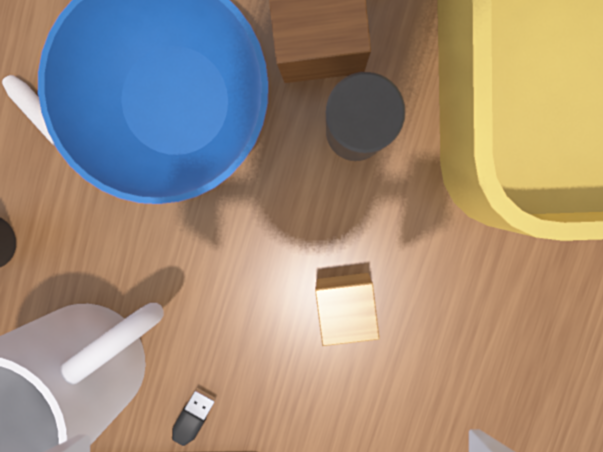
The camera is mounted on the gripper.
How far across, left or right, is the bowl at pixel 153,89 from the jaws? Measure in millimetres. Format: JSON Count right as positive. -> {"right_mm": -78}
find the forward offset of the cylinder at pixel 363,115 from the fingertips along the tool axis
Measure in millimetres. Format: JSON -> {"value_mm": 82}
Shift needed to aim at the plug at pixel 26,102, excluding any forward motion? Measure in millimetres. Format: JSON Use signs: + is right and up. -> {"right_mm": -141, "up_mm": 111}
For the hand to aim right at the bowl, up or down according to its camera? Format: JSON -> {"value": "up"}
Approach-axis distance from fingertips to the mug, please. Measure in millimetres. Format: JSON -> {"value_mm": 82}
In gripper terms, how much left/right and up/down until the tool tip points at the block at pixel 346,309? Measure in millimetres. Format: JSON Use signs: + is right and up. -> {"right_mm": 23, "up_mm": 7}
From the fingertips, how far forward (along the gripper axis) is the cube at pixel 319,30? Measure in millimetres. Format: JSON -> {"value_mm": 104}
